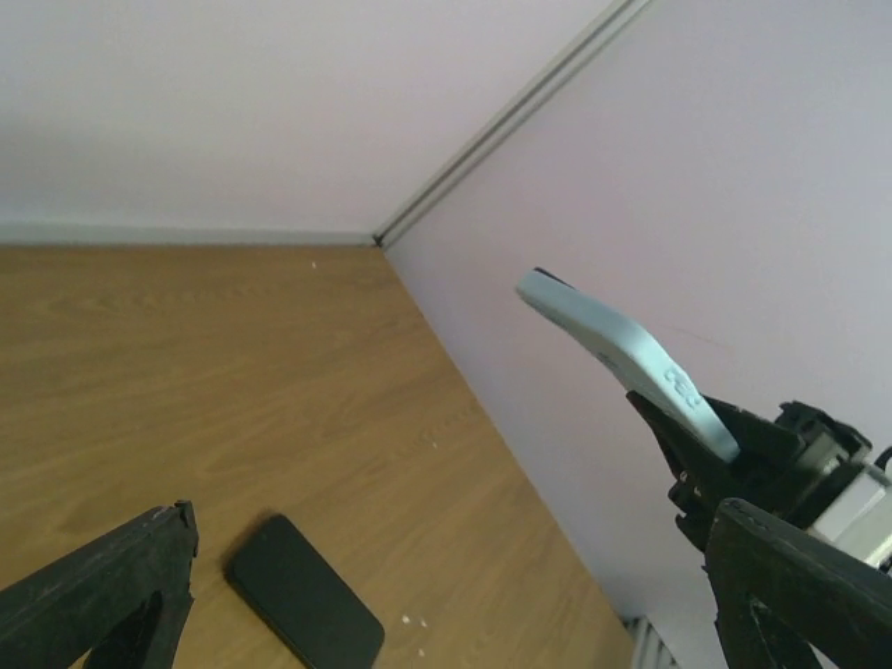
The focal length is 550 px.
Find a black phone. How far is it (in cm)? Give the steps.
Location: (280, 574)
Edge pixels: (275, 631), (338, 574)
Span in pixels = sqrt((338 - 275)**2 + (631 - 574)**2) = 85 px
True span ~ 7.1 cm
Distance from the camera = focal length * true span / span in pixels = 550 * 7.1 / 85 = 45.9 cm
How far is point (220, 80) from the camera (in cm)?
43.8
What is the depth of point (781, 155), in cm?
65.9
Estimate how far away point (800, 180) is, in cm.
65.3
